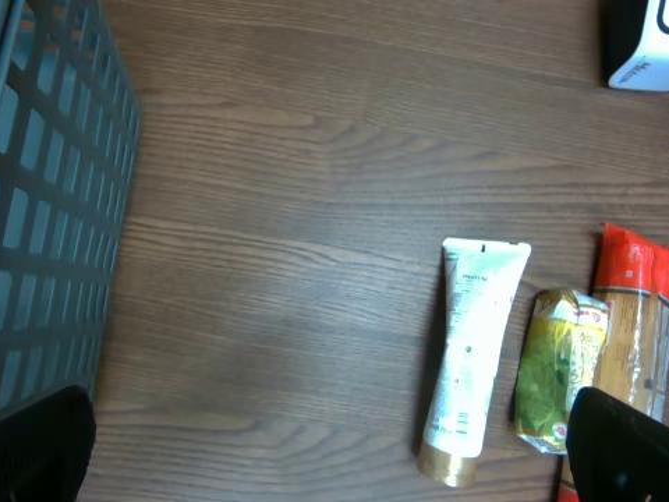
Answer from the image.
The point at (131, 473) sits 37.4 cm from the camera.
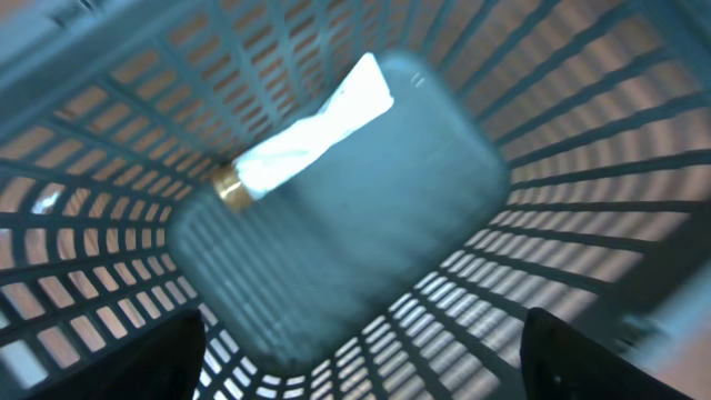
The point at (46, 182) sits 22.6 cm from the camera.
